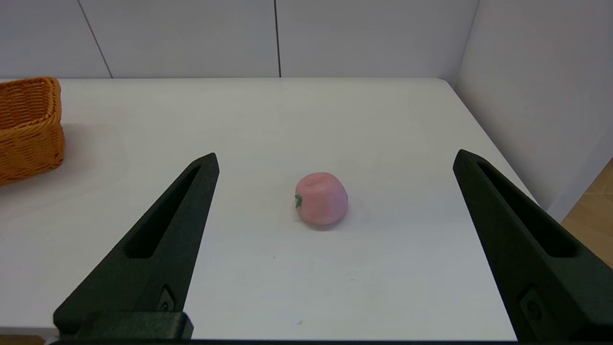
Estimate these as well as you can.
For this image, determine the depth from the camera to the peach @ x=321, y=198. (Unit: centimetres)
approx. 32.7 centimetres
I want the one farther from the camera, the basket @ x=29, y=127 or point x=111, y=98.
point x=111, y=98
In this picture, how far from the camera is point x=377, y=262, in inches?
approx. 12.4 inches
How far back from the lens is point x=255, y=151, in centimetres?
approx. 47.2 centimetres
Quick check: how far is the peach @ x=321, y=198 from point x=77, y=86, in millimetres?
approx. 665 millimetres
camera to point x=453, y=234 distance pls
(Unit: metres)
approx. 0.339 metres
